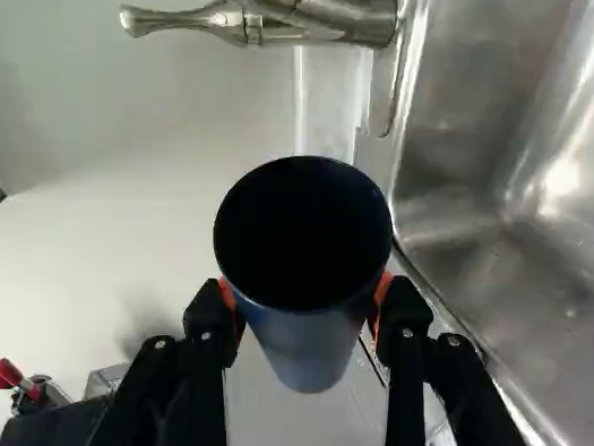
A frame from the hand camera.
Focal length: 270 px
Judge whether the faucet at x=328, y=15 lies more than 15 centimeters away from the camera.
yes
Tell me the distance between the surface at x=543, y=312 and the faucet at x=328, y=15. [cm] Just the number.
36.7
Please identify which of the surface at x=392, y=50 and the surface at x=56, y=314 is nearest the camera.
surface at x=392, y=50
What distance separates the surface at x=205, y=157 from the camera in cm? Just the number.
43.3
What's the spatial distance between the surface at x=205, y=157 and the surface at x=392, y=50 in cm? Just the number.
30.2
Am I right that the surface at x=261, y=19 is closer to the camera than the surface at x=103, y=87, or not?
yes
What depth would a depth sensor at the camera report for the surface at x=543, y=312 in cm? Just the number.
27.6
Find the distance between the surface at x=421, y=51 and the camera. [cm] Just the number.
27.3
